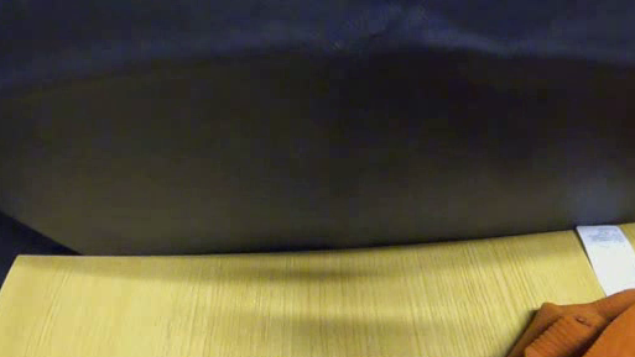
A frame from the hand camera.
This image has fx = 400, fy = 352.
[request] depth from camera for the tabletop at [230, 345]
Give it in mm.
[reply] 251 millimeters.
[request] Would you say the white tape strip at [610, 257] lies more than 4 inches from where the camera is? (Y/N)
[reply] Y.
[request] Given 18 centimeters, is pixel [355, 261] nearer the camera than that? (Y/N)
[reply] N.
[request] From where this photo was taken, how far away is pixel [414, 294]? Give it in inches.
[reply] 10.3 inches.
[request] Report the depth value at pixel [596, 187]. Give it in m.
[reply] 0.216 meters.
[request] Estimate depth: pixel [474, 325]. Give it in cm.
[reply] 23.1 centimeters.
